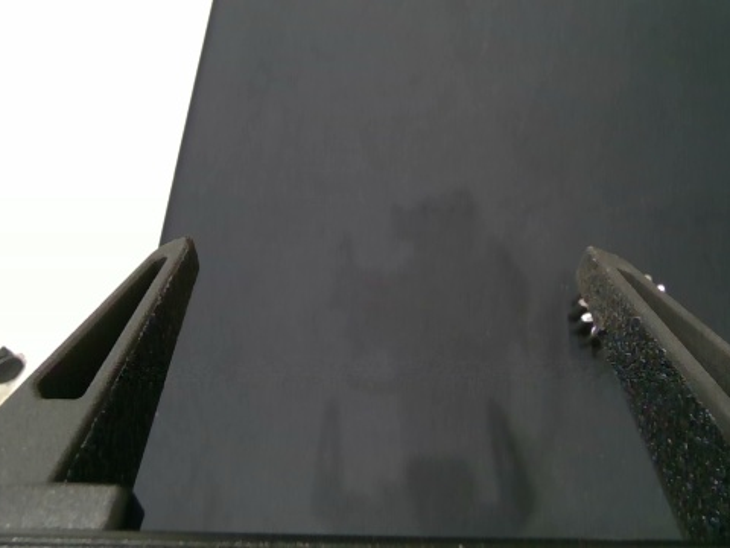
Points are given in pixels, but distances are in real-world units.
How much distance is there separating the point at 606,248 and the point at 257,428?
0.882 ft

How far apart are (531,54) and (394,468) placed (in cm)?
33.5

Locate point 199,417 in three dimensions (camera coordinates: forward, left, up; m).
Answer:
(0.342, 0.116, -0.101)

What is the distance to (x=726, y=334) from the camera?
0.32 metres

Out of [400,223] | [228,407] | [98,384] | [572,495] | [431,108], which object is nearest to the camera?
[98,384]

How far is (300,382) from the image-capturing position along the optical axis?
0.34 m

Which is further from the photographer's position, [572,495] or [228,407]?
[228,407]

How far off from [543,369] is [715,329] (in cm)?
10.9

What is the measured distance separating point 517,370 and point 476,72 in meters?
0.24

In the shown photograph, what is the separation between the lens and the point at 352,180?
386 mm

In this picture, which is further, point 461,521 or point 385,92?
point 385,92

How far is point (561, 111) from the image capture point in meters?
0.38

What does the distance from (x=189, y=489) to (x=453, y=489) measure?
0.18 meters

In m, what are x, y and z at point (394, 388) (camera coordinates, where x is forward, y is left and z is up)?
(0.332, -0.019, -0.077)

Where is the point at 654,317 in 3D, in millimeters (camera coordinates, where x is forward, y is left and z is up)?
(101, -58, -9)

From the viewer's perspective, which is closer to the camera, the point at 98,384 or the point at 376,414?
the point at 98,384

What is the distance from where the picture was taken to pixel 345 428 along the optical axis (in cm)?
32.8

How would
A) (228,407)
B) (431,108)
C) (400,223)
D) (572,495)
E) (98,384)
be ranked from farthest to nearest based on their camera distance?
(431,108) → (400,223) → (228,407) → (572,495) → (98,384)

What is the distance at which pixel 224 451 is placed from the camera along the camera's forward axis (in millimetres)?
333

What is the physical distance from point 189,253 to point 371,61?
0.36 metres

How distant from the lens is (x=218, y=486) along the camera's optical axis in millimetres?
326

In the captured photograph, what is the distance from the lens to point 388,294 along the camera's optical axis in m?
0.35

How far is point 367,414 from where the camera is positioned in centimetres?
32.9
